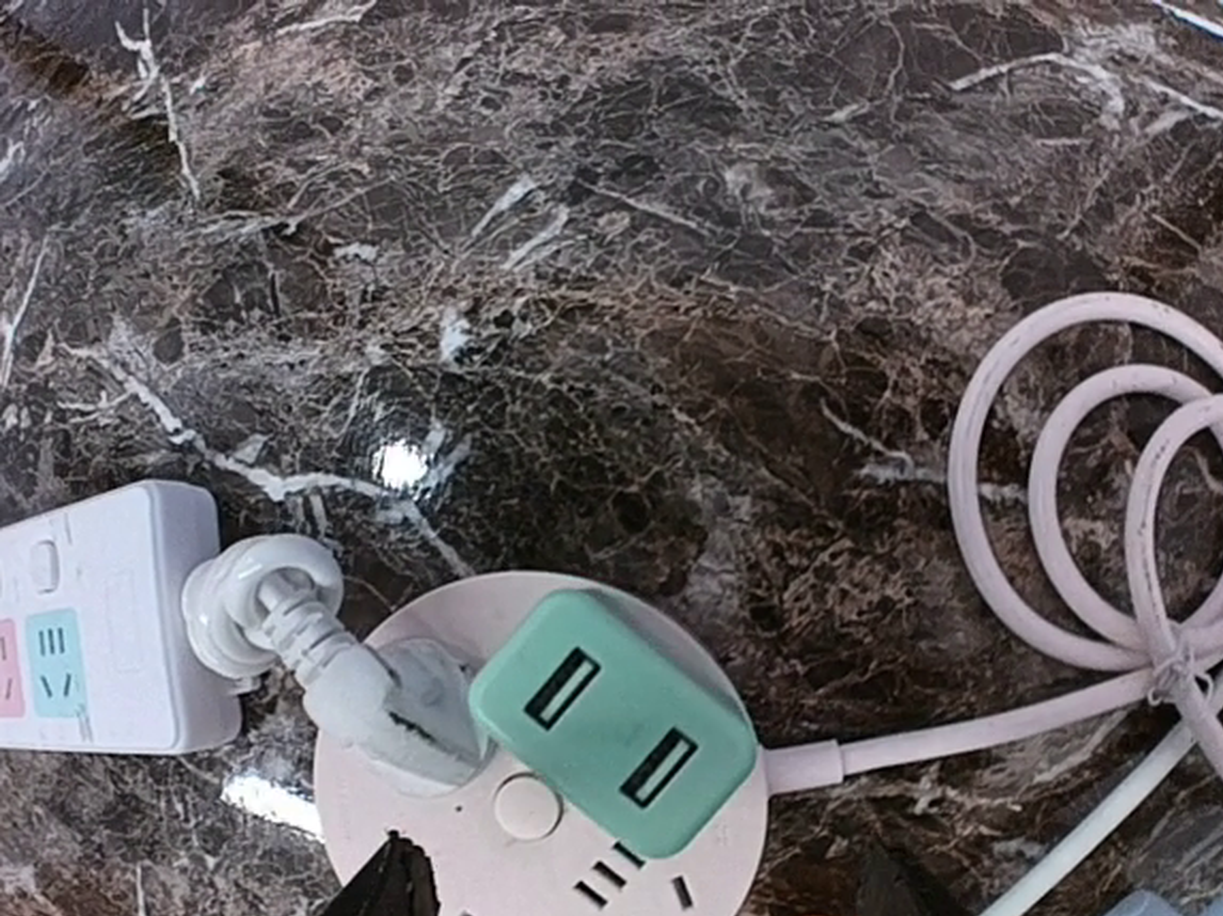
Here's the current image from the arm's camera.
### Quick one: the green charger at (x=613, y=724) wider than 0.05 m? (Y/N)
N.

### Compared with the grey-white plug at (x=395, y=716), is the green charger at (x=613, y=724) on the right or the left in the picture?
right

